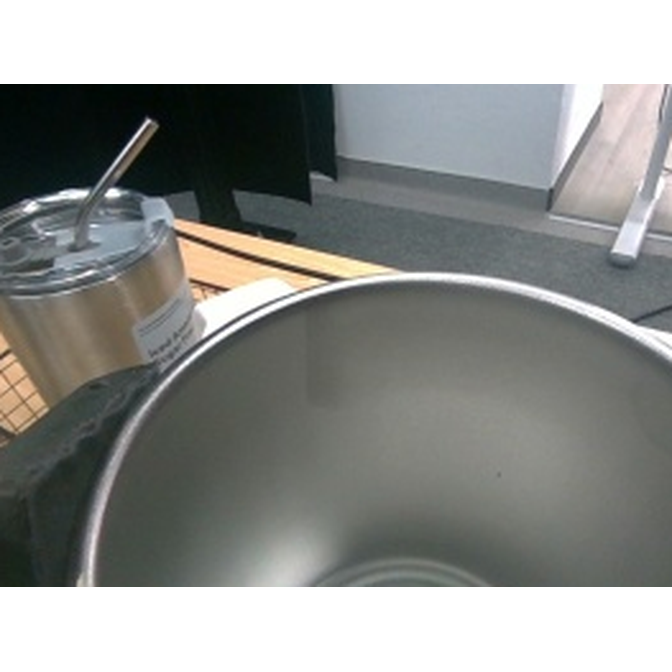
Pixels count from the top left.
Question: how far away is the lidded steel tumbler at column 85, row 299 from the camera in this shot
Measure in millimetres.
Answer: about 234 mm

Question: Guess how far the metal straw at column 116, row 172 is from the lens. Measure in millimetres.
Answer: about 240 mm

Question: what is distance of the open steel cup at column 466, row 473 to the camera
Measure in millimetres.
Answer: about 94 mm

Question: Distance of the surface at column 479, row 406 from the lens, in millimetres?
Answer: about 90 mm

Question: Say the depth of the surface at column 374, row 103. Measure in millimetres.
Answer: about 1847 mm

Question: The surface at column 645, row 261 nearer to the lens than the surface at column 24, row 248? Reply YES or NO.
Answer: NO

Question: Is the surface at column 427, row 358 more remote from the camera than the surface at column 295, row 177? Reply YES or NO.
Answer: NO

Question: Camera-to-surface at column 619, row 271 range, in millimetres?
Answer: about 1499 mm

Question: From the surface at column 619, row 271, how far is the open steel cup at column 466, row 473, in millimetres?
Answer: about 1612 mm

